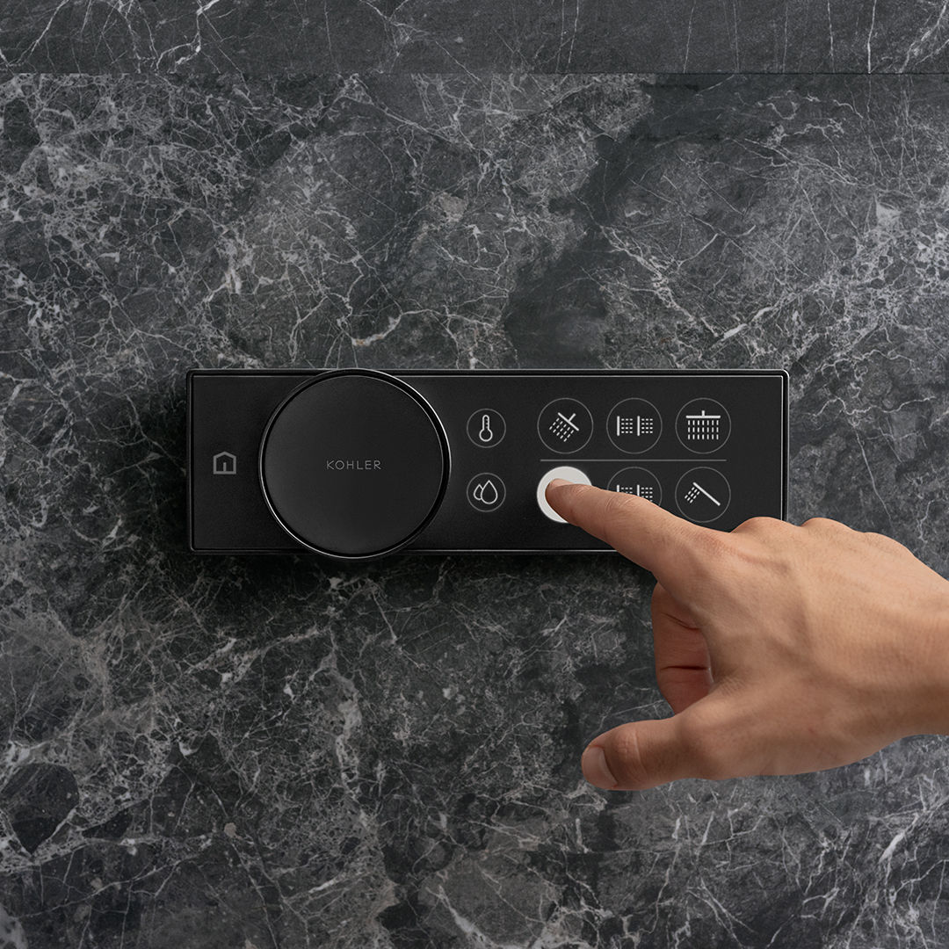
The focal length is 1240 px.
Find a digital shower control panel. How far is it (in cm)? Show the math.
Position in the image: (467, 454)
Endpoints: (188, 469), (786, 440)
Size in pixels = √((786 - 188)² + (469 - 440)²) = 599 px
Physical size ≈ 24.7 cm
Depth = focal length × physical size / size in pixels = 1240 × 24.7 / 599 = 51.1 cm
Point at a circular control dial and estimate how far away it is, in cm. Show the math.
Position in the image: (353, 464)
Endpoints: (313, 549), (393, 377)
Size in pixels = √((393 - 313)² + (549 - 377)²) = 190 px
Physical size ≈ 7.8 cm
Depth = focal length × physical size / size in pixels = 1240 × 7.8 / 190 = 50.9 cm
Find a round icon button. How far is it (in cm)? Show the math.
Position in the image: (637, 484)
Endpoints: (612, 477), (662, 490)
Size in pixels = √((662 - 612)² + (490 - 477)²) = 52 px
Physical size ≈ 2.2 cm
Depth = focal length × physical size / size in pixels = 1240 × 2.2 / 52 = 52.5 cm
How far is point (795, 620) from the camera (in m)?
0.42
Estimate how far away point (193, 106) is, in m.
0.53
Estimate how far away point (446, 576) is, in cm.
53.5
